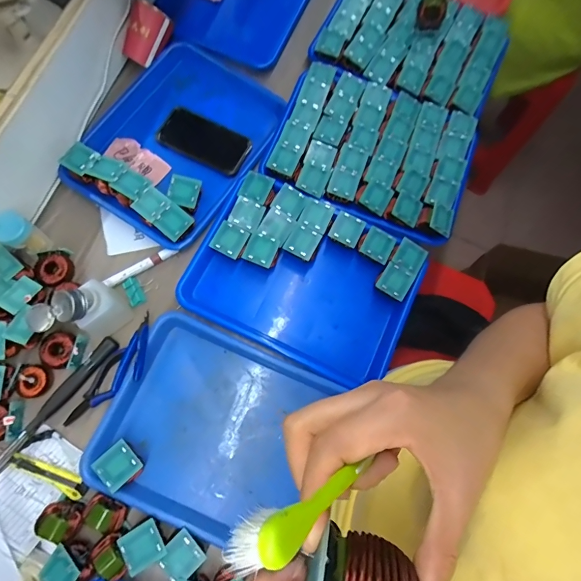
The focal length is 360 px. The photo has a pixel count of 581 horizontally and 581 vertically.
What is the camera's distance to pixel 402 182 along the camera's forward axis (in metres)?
0.595

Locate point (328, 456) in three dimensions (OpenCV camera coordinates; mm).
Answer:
(16, 70, 152)

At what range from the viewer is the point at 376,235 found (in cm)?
55.9

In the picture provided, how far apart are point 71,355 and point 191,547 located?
29.7 cm

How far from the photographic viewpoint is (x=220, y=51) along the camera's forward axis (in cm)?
69.0

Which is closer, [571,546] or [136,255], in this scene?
[571,546]

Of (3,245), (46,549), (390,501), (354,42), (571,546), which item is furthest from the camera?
(354,42)

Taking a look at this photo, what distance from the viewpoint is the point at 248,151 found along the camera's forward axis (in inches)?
24.30

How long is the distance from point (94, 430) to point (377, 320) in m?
0.432

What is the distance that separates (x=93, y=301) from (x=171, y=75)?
0.450 meters

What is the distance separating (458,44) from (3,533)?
3.545ft

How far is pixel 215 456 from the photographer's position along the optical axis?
1.678ft

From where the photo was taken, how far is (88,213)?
0.598 m

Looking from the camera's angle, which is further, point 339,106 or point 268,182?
point 339,106

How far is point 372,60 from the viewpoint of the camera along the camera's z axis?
69.9 cm

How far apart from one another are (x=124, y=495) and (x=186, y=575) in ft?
0.404

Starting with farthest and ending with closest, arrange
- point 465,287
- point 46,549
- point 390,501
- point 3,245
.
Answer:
point 465,287 > point 3,245 > point 46,549 > point 390,501

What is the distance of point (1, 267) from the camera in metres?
0.502

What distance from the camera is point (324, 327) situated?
0.558 m

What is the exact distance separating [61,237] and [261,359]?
38.1cm

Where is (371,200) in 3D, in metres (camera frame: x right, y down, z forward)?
(0.129, -0.143, 0.576)

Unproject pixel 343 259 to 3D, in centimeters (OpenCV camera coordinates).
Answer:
(8.5, -5.0, 58.2)

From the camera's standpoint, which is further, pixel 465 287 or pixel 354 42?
pixel 465 287
